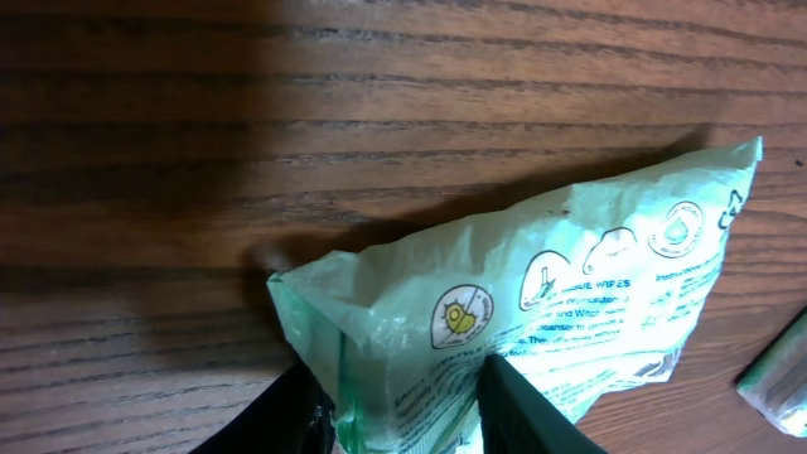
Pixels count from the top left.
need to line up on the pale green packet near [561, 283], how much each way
That's 0.034 m right and 0.024 m up.
